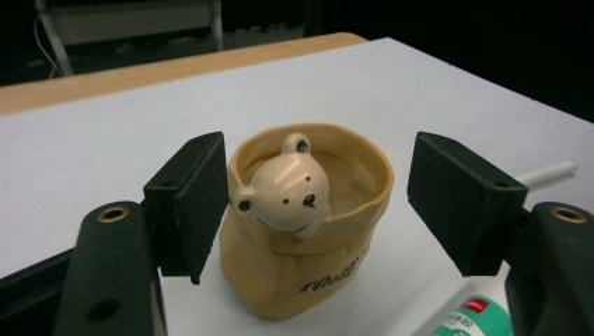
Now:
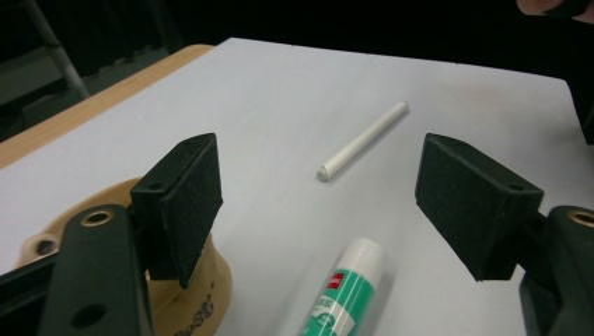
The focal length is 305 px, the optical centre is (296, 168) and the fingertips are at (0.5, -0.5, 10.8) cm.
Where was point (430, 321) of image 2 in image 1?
out of view
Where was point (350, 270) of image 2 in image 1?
[494, 302]
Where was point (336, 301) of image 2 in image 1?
[476, 324]
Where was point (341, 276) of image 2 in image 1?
[484, 303]
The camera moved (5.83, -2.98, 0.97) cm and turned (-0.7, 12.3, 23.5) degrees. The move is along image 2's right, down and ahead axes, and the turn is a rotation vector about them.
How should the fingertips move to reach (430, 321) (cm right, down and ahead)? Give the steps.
In image 1: out of view, so can't triangulate
Depth ≈ 17.2 cm
Right of the camera = (x - centre x) × depth / focal length = (430 - 296) × 17.2 / 305 = 7.6 cm
Down from the camera = (y - centre y) × depth / focal length = (321 - 168) × 17.2 / 305 = 8.6 cm
Offset = (right, down, depth) - fingertips = (7.6, 8.6, 17.2) - (0.5, -0.5, 10.8) = (7.1, 9.1, 6.4) cm
Between the fingers? no
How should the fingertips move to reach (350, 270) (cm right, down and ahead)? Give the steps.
In image 1: (494, 302)
Lens distortion: small
Corrected for the turn = (494, 302) rotated by (0.7, -12.3, -23.5) degrees = (442, 216)
Parallax in x = 442 - 350 = 92 px
Pixels from centre = 442 - 296 = 146 px
Depth = (focal length × move right - pixels from centre × move ahead) / parallax = (305 × 5.83 - 146 × 0.97) / 92 = (1778.15 - 141.62) / 92 = 1636.53 / 92 = 17.8 cm
Right of the camera = (x - centre x) × depth / focal length = (350 - 296) × 17.8 / 305 = 3.2 cm
Down from the camera = (y - centre y) × depth / focal length = (270 - 168) × 17.8 / 305 = 6.0 cm
Offset = (right, down, depth) - fingertips = (3.2, 6.0, 17.8) - (0.5, -0.5, 10.8) = (2.7, 6.5, 7.0) cm
Between the fingers? no
